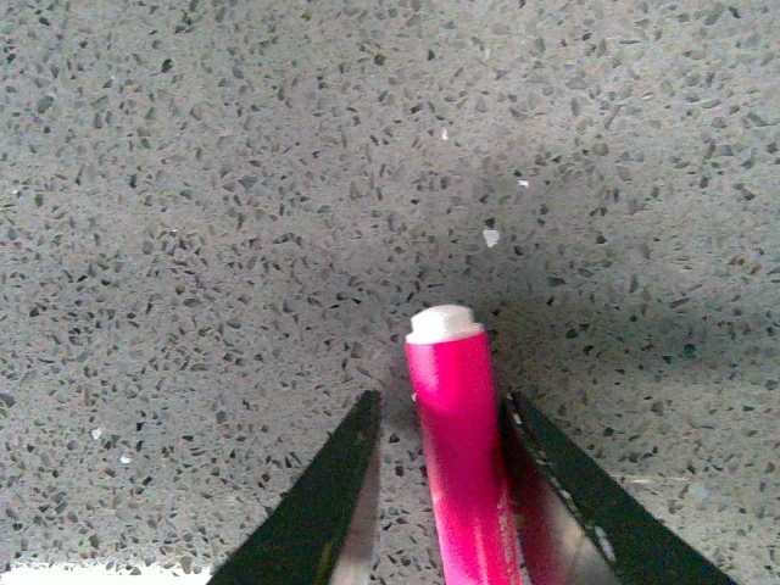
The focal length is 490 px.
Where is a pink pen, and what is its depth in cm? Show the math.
Location: (447, 354)
Edges: (424, 453), (499, 442)
Apparent span = sqrt((499 - 424)**2 + (453 - 442)**2) = 76 px
Actual span ~ 1.4 cm
Distance = focal length * actual span / apparent span = 490 * 1.4 / 76 = 9.0 cm
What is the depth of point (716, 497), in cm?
9.8
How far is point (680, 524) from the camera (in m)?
0.099
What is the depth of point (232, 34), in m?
0.104
